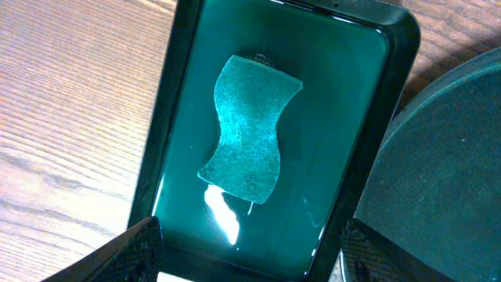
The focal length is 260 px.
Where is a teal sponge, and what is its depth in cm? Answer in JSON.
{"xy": [249, 130], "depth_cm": 22.4}
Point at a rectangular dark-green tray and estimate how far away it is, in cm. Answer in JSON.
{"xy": [368, 157], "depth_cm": 22.2}
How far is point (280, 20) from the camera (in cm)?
23.1
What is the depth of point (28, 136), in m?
0.263
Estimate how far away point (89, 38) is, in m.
0.245
